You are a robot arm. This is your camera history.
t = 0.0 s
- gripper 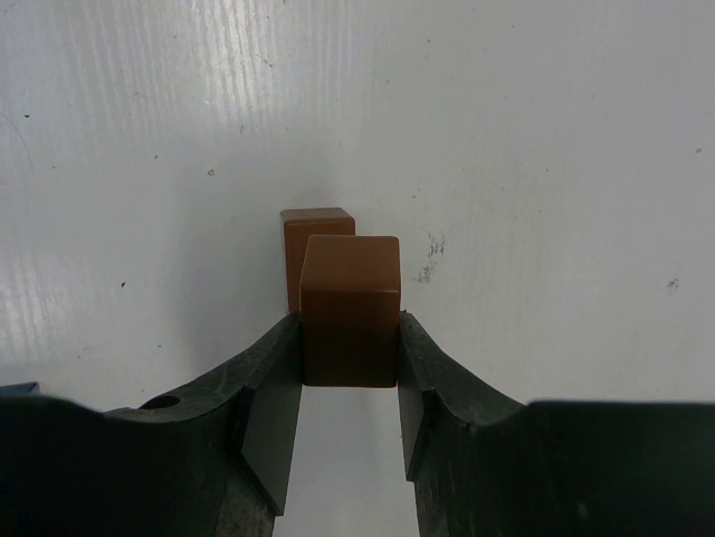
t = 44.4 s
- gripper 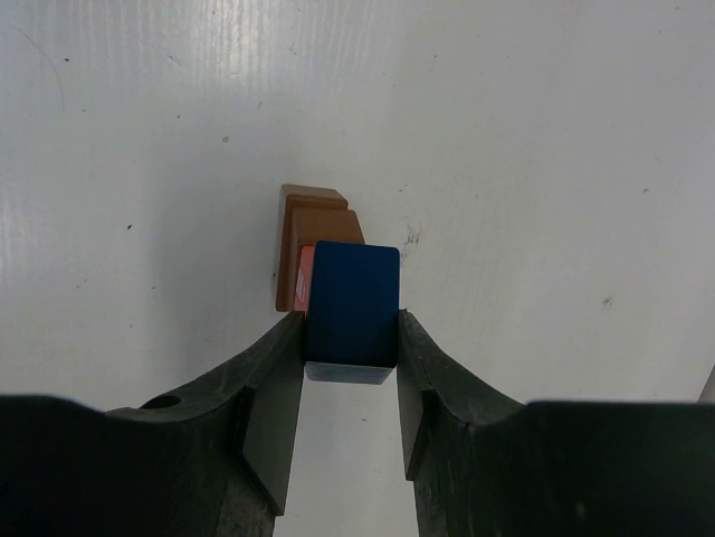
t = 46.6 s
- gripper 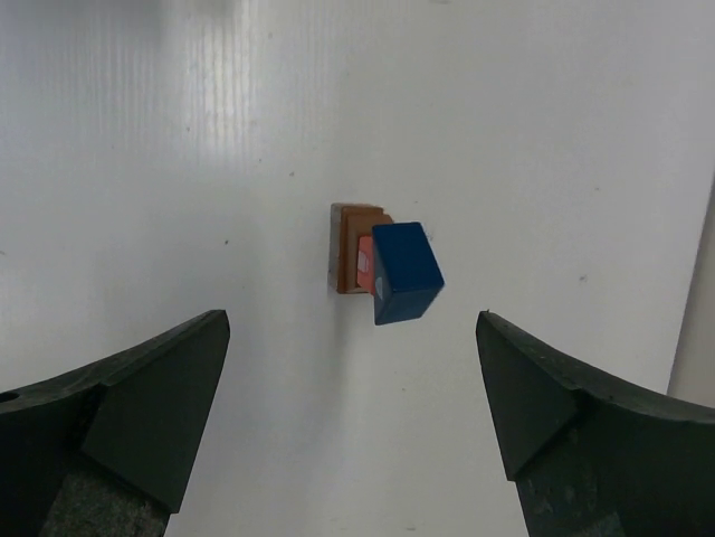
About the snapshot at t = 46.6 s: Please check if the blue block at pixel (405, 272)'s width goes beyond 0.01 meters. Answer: yes
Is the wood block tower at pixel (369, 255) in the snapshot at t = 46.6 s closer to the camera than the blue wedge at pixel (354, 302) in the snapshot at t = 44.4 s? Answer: no
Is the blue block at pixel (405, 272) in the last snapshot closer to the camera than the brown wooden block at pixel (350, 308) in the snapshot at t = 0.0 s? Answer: no
